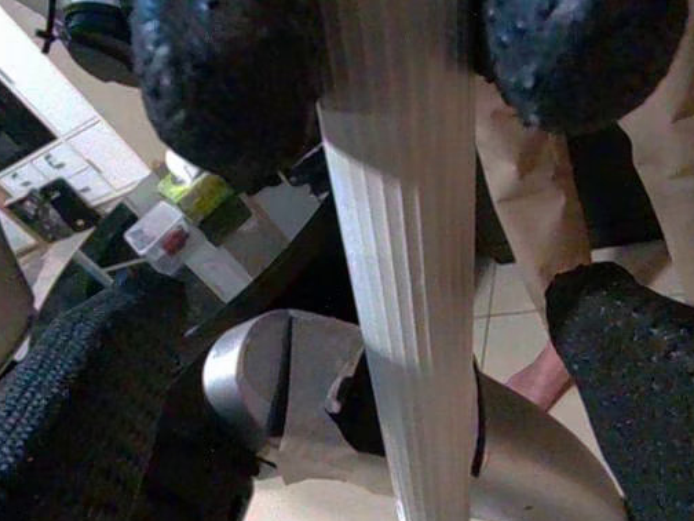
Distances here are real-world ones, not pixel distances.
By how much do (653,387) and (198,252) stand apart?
3.124 ft

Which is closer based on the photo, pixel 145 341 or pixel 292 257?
pixel 145 341

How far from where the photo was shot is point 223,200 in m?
1.019

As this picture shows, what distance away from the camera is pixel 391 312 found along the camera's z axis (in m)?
0.091

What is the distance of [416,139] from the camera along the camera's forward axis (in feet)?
0.221

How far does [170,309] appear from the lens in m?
0.094

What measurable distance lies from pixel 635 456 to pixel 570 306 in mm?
26

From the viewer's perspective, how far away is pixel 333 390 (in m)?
0.291

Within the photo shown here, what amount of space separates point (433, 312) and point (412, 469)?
0.060 metres

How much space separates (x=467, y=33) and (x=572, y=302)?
5.4 cm

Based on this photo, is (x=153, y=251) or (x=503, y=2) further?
(x=153, y=251)

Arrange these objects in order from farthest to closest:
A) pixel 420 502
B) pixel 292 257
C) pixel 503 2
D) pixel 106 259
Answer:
pixel 106 259
pixel 292 257
pixel 420 502
pixel 503 2

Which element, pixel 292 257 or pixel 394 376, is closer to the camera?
pixel 394 376

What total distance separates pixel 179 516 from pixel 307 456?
0.220 feet

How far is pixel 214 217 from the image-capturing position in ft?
3.351

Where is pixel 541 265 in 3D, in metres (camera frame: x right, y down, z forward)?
(0.281, 0.006, 0.805)

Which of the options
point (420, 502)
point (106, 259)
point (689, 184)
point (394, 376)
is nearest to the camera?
point (394, 376)

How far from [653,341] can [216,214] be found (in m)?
0.994

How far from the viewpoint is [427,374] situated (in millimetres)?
101

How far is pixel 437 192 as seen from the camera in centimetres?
7.4

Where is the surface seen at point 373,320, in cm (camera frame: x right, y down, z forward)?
(0.4, 1.0, 9.6)

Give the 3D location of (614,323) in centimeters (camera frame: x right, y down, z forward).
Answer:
(4.0, 0.9, 8.3)

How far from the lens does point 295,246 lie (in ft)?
2.706
